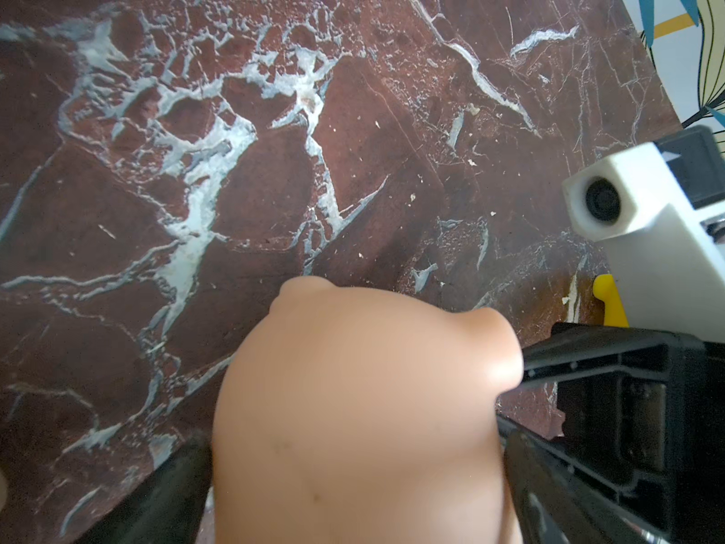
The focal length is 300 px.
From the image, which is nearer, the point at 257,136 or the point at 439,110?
the point at 257,136

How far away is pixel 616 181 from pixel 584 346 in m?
0.066

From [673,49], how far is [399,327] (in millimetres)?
607

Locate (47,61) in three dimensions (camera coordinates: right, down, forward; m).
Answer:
(-0.141, -0.088, 0.132)

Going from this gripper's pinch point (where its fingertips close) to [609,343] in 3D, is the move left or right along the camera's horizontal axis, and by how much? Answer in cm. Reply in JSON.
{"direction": "right", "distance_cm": 9.7}

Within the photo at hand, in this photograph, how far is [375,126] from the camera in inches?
8.04

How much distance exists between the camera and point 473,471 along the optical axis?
0.271ft

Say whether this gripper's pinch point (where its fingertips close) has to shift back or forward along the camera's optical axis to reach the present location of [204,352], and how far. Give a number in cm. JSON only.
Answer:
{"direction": "forward", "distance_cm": 5.1}

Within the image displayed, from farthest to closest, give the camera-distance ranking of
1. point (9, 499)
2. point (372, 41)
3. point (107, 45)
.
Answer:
point (372, 41), point (107, 45), point (9, 499)

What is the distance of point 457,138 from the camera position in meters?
0.235

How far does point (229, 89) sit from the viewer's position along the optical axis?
0.166 meters

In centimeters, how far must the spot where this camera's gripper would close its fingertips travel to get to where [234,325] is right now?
8.9

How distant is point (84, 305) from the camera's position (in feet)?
0.423

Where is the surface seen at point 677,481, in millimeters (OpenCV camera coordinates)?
(108, 67, 108)

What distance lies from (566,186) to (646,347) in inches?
3.06

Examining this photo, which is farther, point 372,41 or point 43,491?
point 372,41

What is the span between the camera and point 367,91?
0.205 metres

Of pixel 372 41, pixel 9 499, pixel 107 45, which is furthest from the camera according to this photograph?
pixel 372 41

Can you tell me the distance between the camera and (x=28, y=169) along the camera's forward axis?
126 millimetres

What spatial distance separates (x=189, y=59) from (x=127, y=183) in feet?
0.234

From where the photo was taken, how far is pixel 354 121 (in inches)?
7.78

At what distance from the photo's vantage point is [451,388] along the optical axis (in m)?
0.087

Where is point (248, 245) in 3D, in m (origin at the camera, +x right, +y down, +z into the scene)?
(-0.061, -0.013, 0.161)

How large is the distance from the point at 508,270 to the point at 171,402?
235 mm

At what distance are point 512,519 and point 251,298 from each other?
5.27 inches

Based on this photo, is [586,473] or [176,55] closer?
[586,473]

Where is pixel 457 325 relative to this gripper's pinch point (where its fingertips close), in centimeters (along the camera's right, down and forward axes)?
(3.2, -3.4, 0.3)
